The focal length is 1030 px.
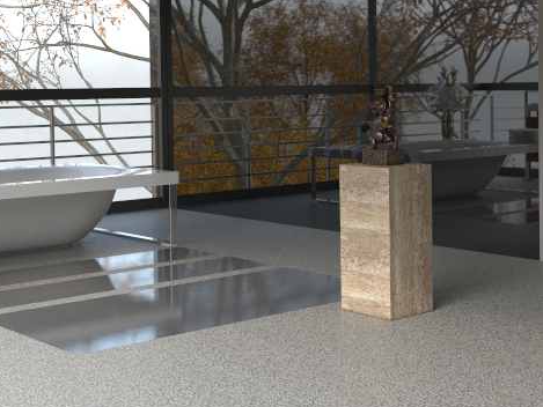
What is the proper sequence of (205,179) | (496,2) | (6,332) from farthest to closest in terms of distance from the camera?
(205,179) → (496,2) → (6,332)

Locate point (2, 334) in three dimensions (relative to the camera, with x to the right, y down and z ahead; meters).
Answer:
(-1.18, 0.57, 4.62)

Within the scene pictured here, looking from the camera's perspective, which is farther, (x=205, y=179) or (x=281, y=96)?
(x=205, y=179)

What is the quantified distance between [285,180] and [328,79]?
3.06 ft

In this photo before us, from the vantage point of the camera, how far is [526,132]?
6.17m

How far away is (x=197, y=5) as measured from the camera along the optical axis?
8.69m

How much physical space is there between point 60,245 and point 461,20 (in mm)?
3061

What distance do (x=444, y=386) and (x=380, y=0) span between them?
3920 millimetres

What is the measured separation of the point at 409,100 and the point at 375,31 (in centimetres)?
57

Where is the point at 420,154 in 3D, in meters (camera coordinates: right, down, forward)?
(1.00, -0.33, 6.86)

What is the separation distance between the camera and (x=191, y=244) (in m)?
7.10

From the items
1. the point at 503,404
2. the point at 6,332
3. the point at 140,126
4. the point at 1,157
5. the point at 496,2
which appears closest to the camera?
the point at 503,404

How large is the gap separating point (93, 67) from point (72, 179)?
14.0 ft

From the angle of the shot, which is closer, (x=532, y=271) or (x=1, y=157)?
(x=532, y=271)

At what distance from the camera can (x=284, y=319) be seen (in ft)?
15.7

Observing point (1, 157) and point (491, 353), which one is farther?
point (1, 157)

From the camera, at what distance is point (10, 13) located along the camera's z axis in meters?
9.85

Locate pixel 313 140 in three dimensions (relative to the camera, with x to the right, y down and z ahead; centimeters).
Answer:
(31, -47, 769)

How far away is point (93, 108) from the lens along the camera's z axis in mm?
10540

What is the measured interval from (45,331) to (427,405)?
1.93 m

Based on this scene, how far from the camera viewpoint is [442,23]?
21.7 ft

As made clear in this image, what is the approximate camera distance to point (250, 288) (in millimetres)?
5528

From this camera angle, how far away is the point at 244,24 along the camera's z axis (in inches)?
323
